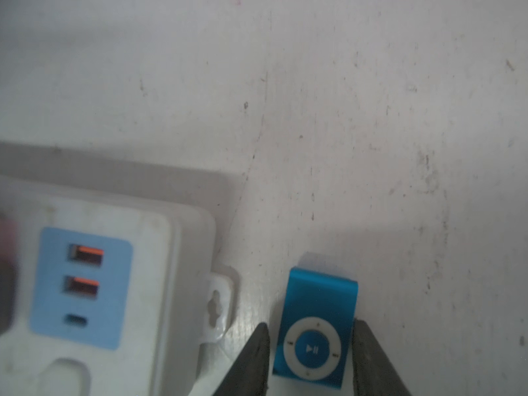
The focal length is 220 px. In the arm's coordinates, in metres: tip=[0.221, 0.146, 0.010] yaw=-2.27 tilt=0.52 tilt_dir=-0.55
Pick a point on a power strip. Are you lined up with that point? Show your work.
Power strip: pixel (118, 285)
Where the gripper would land: (295, 330)
Offset right in the image ≈ -0.058 m
Offset up in the image ≈ 0.023 m
Image right, in the arm's axes = (cos(yaw), sin(yaw)) = (cos(-2.27), sin(-2.27)) = (-0.644, -0.765)
Image up, in the arm's axes = (-sin(yaw), cos(yaw)) = (0.765, -0.644)
Move = offset right * image right + offset up * image up = -0.058 * (-0.644, -0.765) + 0.023 * (0.765, -0.644) = (0.055, 0.030) m
New position = tip + move = (0.221, 0.146) + (0.055, 0.030) = (0.276, 0.176) m
Length of the move = sqrt(0.055^2 + 0.030^2) = 0.063 m
Lined up (within 0.02 m)? 0.063 >= 0.02, so no
